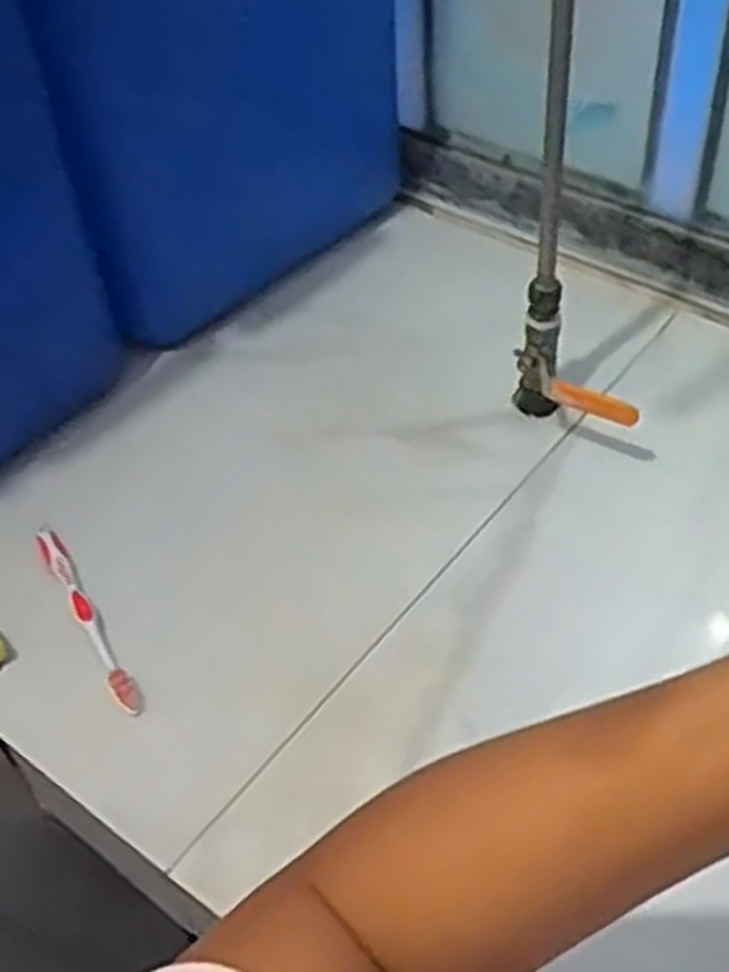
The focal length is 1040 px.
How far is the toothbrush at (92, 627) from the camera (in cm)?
66.3
